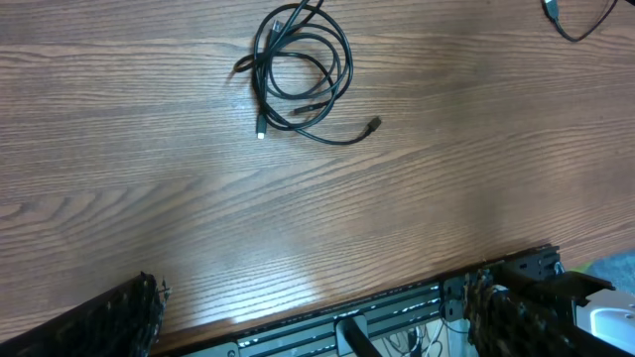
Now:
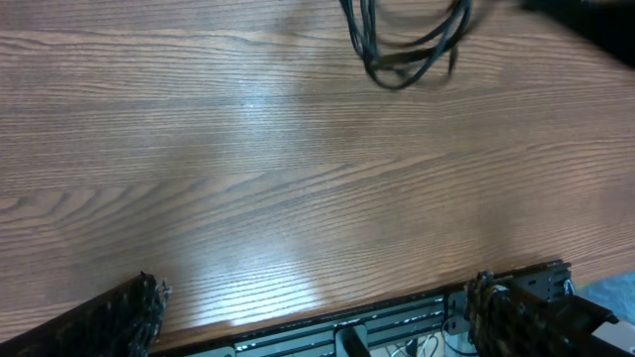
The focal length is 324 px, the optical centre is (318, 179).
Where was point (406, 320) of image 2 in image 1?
[404, 309]
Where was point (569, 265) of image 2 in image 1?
[557, 248]
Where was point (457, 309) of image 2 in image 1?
[453, 295]
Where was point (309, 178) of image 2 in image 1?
[301, 174]
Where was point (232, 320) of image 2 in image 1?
[234, 318]
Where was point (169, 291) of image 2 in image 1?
[169, 290]
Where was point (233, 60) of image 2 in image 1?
[224, 65]
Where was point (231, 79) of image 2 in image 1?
[222, 83]
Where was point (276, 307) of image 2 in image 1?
[276, 303]
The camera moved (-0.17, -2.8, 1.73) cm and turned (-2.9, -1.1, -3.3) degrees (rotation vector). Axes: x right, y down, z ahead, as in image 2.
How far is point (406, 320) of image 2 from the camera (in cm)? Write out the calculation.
Same point in image 1: (404, 309)
Lens distortion: small
Corrected for the turn = (404, 309) rotated by (2.9, 1.1, 3.3) degrees = (402, 296)
Shift in y = 296 - 320 = -24 px
Pixels from centre = 296 - 179 = 117 px
Depth = (focal length × move down - pixels from centre × move ahead) / shift = (324 × (-2.8) - 117 × 1.73) / (-24) = (-907.2 - 202.41) / (-24) = -1109.61 / (-24) = 46.2 cm
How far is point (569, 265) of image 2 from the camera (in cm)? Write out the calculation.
Same point in image 1: (557, 248)
Lens distortion: small
Corrected for the turn = (557, 248) rotated by (2.9, 1.1, 3.3) degrees = (560, 246)
Shift in y = 246 - 265 = -19 px
Pixels from centre = 246 - 179 = 67 px
Depth = (focal length × move down - pixels from centre × move ahead) / shift = (324 × (-2.8) - 67 × 1.73) / (-19) = (-907.2 - 115.91) / (-19) = -1023.11 / (-19) = 53.8 cm
